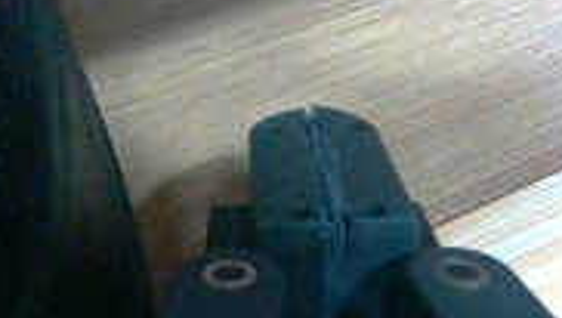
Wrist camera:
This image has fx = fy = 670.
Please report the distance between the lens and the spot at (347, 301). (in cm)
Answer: 7.7 cm
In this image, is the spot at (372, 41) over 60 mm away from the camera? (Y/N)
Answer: Y
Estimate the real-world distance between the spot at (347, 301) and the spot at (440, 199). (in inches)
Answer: 1.8 in
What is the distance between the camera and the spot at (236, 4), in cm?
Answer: 13.9 cm
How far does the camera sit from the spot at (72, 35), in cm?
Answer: 13.3 cm
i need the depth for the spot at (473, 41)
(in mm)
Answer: 136 mm
